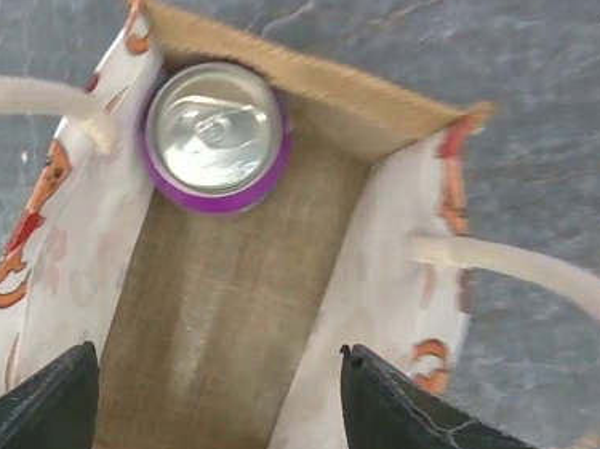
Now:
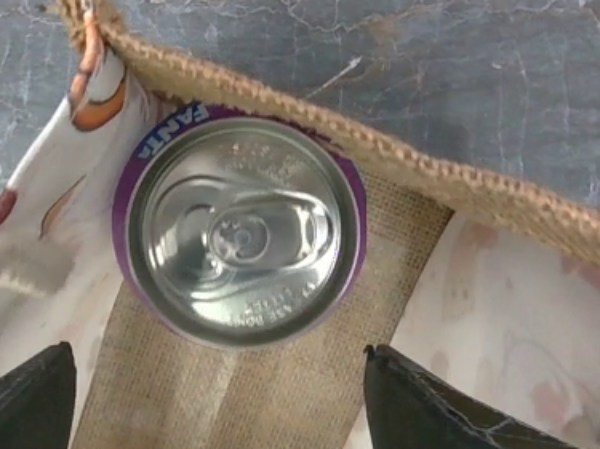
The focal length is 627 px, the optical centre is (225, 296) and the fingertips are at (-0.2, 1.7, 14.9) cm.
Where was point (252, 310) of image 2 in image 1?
[221, 174]
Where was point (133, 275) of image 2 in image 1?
[154, 163]
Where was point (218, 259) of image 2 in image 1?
[202, 145]
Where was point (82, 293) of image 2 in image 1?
[118, 207]
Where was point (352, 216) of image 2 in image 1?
[278, 119]
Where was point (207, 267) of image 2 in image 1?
[195, 149]
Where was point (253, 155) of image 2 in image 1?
[224, 89]
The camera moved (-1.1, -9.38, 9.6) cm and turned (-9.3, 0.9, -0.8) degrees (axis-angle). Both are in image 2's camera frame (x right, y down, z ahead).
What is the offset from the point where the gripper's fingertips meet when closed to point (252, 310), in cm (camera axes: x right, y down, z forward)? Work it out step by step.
Same point in image 1: (221, 174)
Lens distortion: small
With the camera's turn undone = (221, 174) rotated by (9.3, -0.9, 0.8) degrees = (213, 64)
Parallax in y = 64 - 310 = -246 px
Pixels from centre = 64 - 296 = -232 px
Depth = (focal length * move down - pixels from centre * move ahead) / parallax = (627 * (-9.38) - (-232) * 9.6) / (-246) = (-5881.26 - (-2227.2)) / (-246) = -3654.06 / (-246) = 14.9 cm
Right of the camera = (x - centre x) * depth / focal length = (252 - 225) * 14.9 / 627 = 0.6 cm
Down from the camera = (y - centre y) * depth / focal length = (310 - 296) * 14.9 / 627 = 0.3 cm
From the fingertips = (right, down, depth) - fingertips = (0.6, 0.3, 14.9) - (-0.2, 1.7, 14.9) = (0.8, -1.4, 0.0) cm
Between the fingers? maybe
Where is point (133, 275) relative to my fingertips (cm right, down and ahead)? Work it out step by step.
Same point in image 1: (154, 163)
Lens distortion: small
With the camera's turn undone = (154, 163) rotated by (9.3, -0.9, 0.8) degrees = (143, 50)
Parallax in y = 50 - 275 = -225 px
Pixels from centre = 50 - 296 = -246 px
Depth = (focal length * move down - pixels from centre * move ahead) / parallax = (627 * (-9.38) - (-246) * 9.6) / (-225) = (-5881.26 - (-2361.6)) / (-225) = -3519.66 / (-225) = 15.6 cm
Right of the camera = (x - centre x) * depth / focal length = (133 - 225) * 15.6 / 627 = -2.3 cm
Down from the camera = (y - centre y) * depth / focal length = (275 - 296) * 15.6 / 627 = -0.5 cm
From the fingertips = (right, down, depth) - fingertips = (-2.3, -0.5, 15.6) - (-0.2, 1.7, 14.9) = (-2.1, -2.2, 0.7) cm
Between the fingers? no
